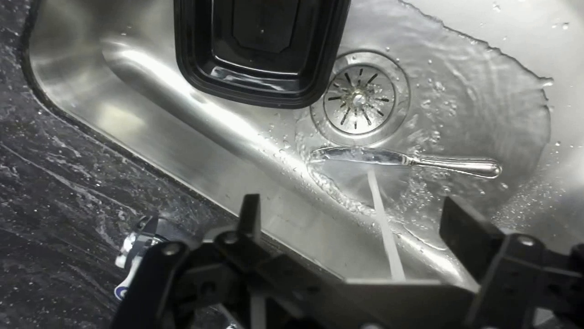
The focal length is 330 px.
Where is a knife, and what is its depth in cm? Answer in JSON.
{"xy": [456, 165], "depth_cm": 40.9}
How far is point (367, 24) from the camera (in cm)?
34.6
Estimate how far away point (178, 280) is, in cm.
9.5
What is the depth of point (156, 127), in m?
0.329
